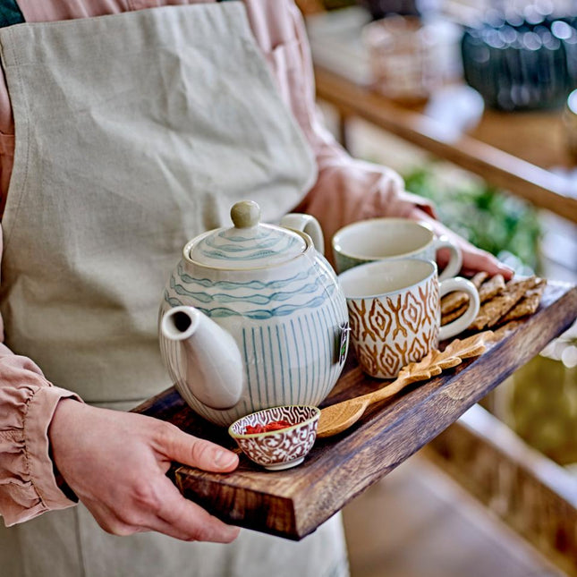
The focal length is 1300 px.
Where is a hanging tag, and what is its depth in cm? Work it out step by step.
Location: (343, 342)
Endpoints: (341, 364), (345, 322)
Size in pixels = sqrt((345 - 341)^2 + (364 - 322)^2) = 42 px
Real size: about 3.4 cm
Distance = focal length * real size / size in pixels = 1300 * 3.4 / 42 = 105.2 cm
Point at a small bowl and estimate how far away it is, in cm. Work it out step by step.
Location: (279, 439)
Endpoints: (238, 445), (316, 428)
Size in pixels = sqrt((316 - 238)^2 + (445 - 428)^2) = 80 px
Real size: about 6.0 cm
Distance = focal length * real size / size in pixels = 1300 * 6.0 / 80 = 97.5 cm
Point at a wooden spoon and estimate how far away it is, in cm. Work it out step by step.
Location: (406, 376)
Endpoints: (317, 429), (492, 333)
Size in pixels = sqrt((492 - 317)^2 + (429 - 333)^2) = 200 px
Real size: about 16.6 cm
Distance = focal length * real size / size in pixels = 1300 * 16.6 / 200 = 107.9 cm
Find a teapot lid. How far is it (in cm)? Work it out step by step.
Location: (246, 242)
Endpoints: (187, 247), (304, 238)
Size in pixels = sqrt((304 - 187)^2 + (247 - 238)^2) = 117 px
Real size: about 9.2 cm
Distance = focal length * real size / size in pixels = 1300 * 9.2 / 117 = 102.2 cm
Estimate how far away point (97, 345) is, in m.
1.188
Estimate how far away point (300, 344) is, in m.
1.003
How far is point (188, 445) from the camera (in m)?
0.986
